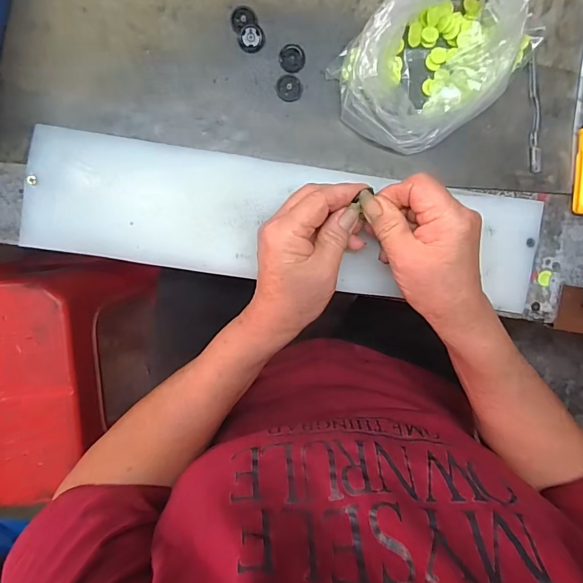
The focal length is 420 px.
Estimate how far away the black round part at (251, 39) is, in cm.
32.6
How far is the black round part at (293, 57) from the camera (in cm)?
32.9
